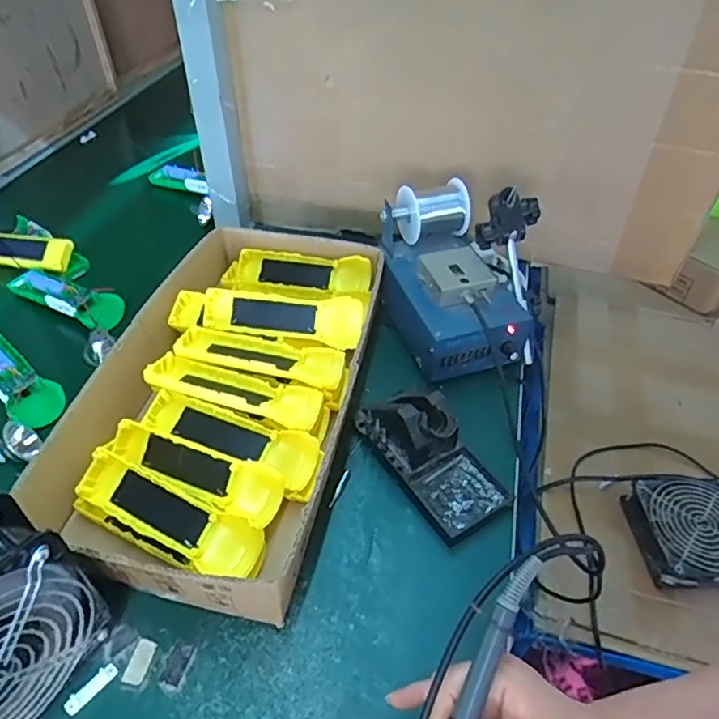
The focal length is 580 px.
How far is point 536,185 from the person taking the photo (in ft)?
2.397

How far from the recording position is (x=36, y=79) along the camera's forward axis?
1.058m

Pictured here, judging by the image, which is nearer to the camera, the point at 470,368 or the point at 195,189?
the point at 470,368

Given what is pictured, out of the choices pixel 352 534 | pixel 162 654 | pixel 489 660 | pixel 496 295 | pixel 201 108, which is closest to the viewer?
pixel 489 660

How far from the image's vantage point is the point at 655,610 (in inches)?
25.65

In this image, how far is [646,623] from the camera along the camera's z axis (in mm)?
637

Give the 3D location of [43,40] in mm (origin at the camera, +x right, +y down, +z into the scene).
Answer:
(-584, -588, 1069)

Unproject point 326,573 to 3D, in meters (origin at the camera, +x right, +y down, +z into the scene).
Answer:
(-0.027, 0.177, 0.479)

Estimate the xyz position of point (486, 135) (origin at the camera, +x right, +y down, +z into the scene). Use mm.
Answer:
(161, -284, 735)

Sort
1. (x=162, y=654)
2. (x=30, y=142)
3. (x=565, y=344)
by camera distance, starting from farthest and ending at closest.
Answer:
(x=30, y=142)
(x=565, y=344)
(x=162, y=654)

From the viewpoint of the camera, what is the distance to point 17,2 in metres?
1.007

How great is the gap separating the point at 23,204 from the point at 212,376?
2.693ft

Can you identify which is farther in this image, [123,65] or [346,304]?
[123,65]

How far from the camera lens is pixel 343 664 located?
0.429m

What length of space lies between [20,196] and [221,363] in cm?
82.4

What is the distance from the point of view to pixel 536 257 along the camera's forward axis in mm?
805

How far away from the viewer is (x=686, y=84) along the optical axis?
67.7 cm

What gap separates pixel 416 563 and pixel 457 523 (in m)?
0.052

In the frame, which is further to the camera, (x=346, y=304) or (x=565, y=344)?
(x=565, y=344)

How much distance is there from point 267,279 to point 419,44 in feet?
1.162

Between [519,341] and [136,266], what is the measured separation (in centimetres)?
91.8

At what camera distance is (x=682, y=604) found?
65.6 cm

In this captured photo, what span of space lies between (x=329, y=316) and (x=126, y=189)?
32.00 inches
